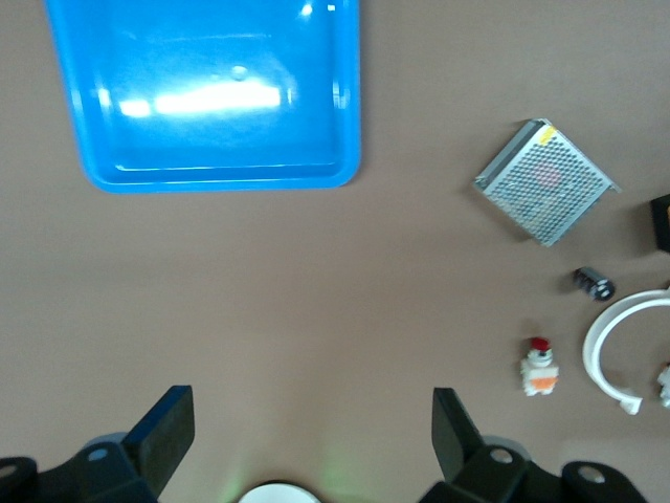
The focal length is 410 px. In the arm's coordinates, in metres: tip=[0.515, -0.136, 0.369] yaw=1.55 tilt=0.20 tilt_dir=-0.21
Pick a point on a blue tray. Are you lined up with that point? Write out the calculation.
Blue tray: at (196, 94)
Going straight down, the gripper lands at: (341, 222)
Offset right in the picture ~ -0.168 m
Offset up in the picture ~ 0.158 m
Picture right, in the arm's axes = (cos(yaw), sin(yaw)) = (cos(1.55), sin(1.55)) = (0.021, 1.000)
Picture up, in the arm's axes = (-sin(yaw), cos(yaw)) = (-1.000, 0.021)
Move = offset right * picture right + offset up * picture up = -0.168 * (0.021, 1.000) + 0.158 * (-1.000, 0.021) = (-0.162, -0.165) m
New position = tip + move = (0.515, -0.136) + (-0.162, -0.165) = (0.353, -0.301) m
Length of the move = sqrt((-0.162)**2 + (-0.165)**2) = 0.231 m
Lined up (within 0.02 m)? 0.231 >= 0.02, so no
